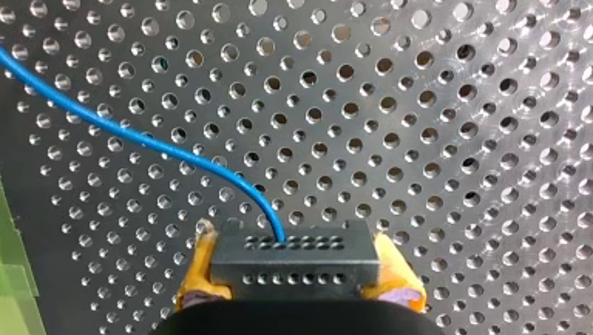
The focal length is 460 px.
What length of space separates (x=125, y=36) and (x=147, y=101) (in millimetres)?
36

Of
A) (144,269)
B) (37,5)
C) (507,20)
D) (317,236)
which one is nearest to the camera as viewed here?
(317,236)

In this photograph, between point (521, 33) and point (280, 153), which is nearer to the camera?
point (521, 33)

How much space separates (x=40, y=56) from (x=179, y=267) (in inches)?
5.90

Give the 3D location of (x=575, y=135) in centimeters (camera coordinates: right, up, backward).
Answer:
(14.7, 1.7, -25.0)

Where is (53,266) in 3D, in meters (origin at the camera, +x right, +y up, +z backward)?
(-0.165, -0.067, -0.310)

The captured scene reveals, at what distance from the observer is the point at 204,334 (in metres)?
0.076

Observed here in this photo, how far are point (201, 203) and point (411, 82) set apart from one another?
14.1 centimetres

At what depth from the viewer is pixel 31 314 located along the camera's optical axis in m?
0.326

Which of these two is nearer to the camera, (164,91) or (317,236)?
(317,236)

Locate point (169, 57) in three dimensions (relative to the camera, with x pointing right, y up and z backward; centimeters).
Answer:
(-7.0, 6.0, -25.7)

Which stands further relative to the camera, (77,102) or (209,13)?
(77,102)

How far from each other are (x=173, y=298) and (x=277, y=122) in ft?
0.464

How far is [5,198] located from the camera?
29.7 centimetres

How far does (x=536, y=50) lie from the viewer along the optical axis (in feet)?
0.781

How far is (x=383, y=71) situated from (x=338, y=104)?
0.029m

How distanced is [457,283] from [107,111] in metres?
0.234

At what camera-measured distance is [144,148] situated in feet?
0.904

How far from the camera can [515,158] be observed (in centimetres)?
25.9

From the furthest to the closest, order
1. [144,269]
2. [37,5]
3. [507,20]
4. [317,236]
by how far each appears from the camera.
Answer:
1. [144,269]
2. [37,5]
3. [507,20]
4. [317,236]

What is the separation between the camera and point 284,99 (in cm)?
25.8

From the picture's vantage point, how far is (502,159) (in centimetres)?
26.2

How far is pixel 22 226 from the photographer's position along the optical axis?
30.2cm
